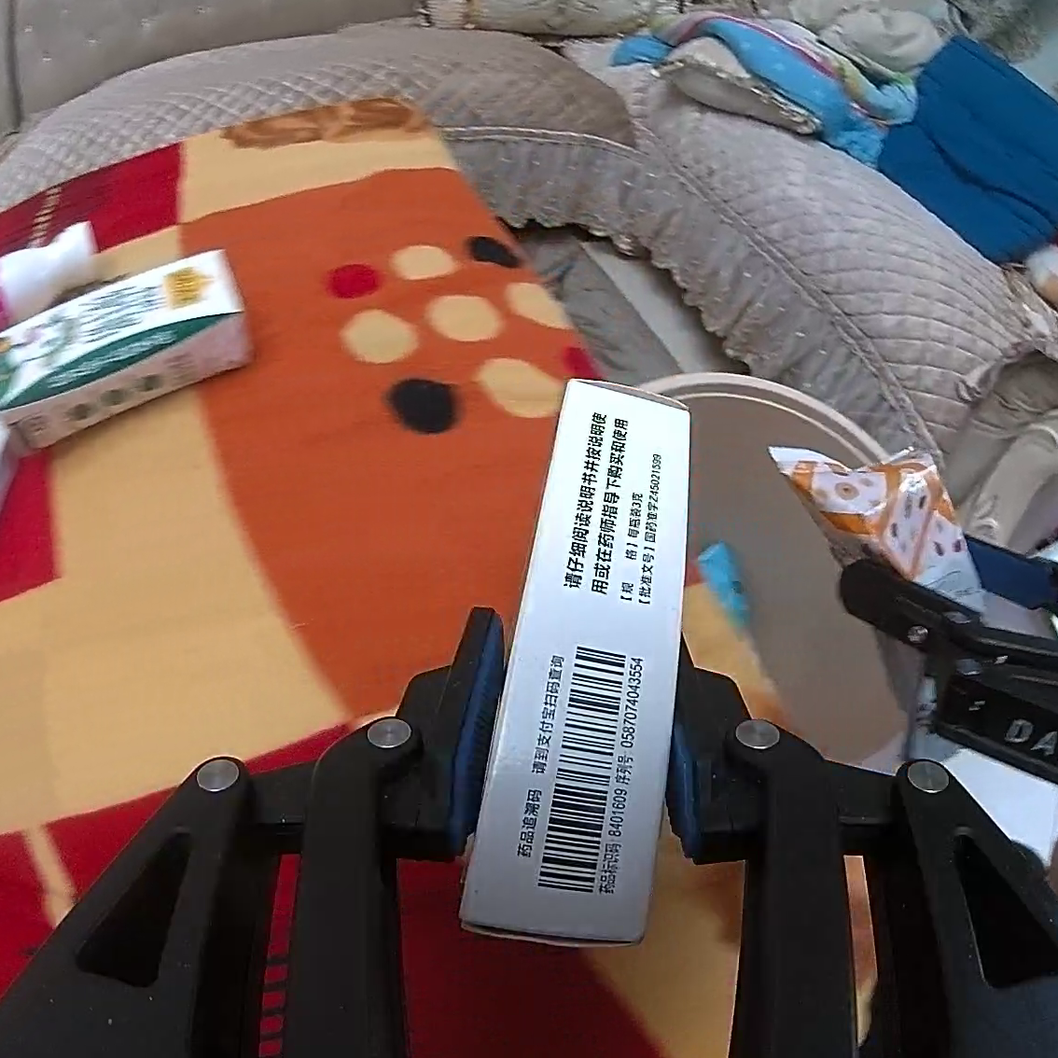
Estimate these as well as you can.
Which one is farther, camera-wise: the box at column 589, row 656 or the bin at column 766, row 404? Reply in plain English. When the box at column 589, row 656 and the bin at column 766, row 404 are compared by camera distance, the farther is the bin.
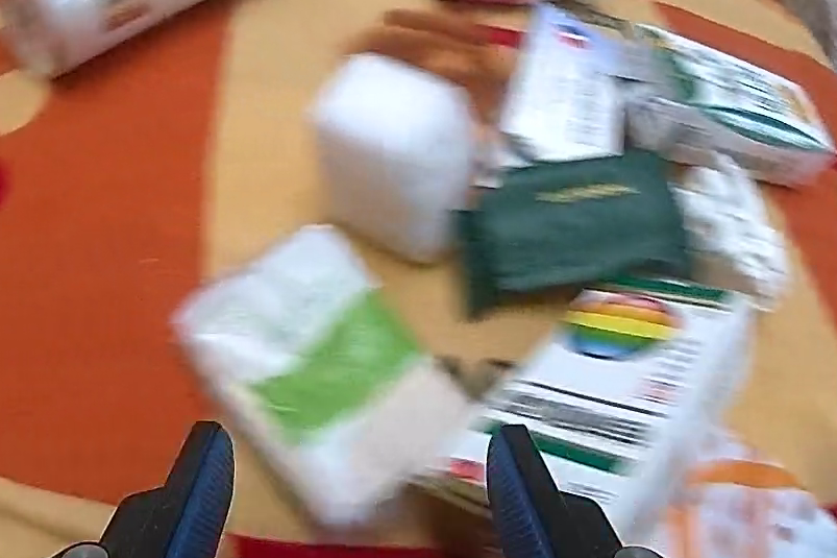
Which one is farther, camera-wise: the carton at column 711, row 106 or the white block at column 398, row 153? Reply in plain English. When the carton at column 711, row 106 and the white block at column 398, row 153 are compared by camera distance, the farther is the carton.
